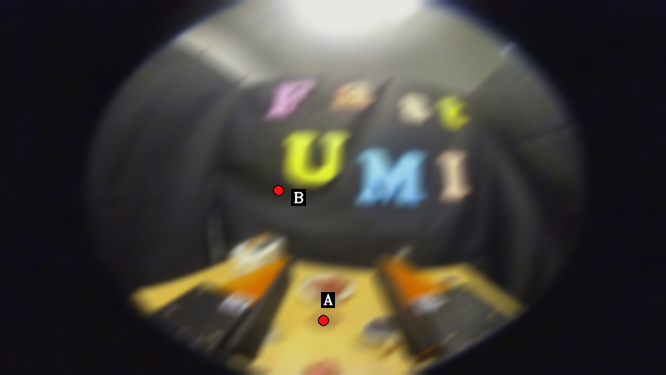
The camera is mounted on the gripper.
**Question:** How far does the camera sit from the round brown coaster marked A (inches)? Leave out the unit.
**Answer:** 13.4

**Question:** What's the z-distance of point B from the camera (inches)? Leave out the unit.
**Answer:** 33.5

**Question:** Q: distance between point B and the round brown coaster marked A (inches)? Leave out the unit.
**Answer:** 27.9

